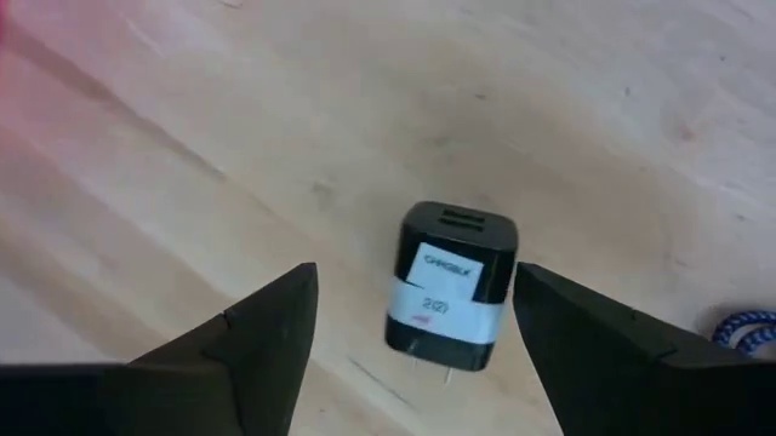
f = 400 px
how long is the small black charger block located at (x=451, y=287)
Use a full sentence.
The maximum extent of the small black charger block located at (x=451, y=287) is roughly 46 mm.
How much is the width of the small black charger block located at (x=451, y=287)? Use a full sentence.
The small black charger block located at (x=451, y=287) has a width of 30 mm.
